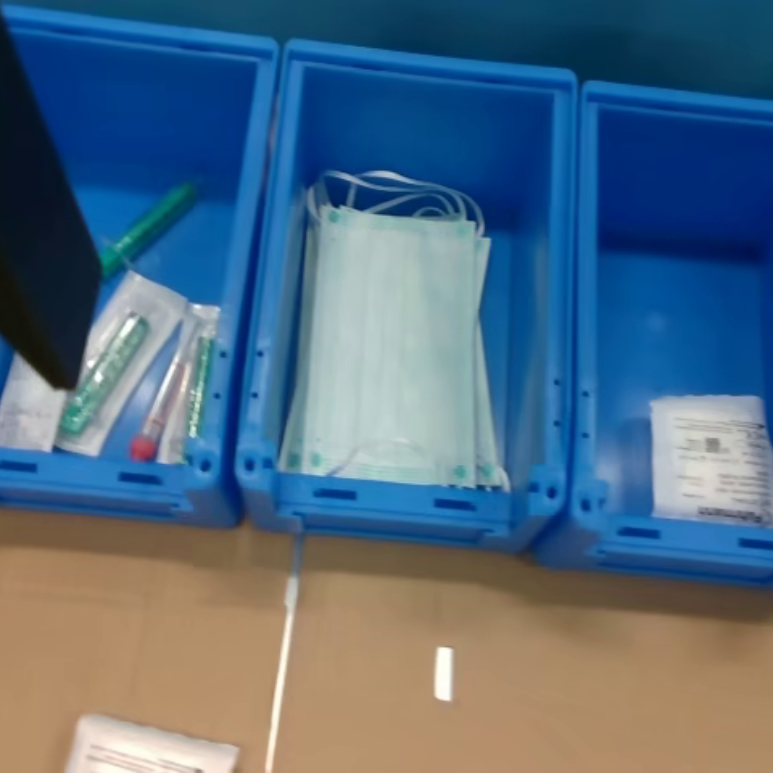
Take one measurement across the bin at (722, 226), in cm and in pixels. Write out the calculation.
Physical size ≈ 25.0 cm
Opposite edges: (712, 582), (766, 102)
Size in pixels = sqrt((766 - 712)^2 + (582 - 102)^2) = 483 px
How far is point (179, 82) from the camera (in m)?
0.53
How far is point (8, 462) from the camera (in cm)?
48.7
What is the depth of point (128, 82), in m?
0.53
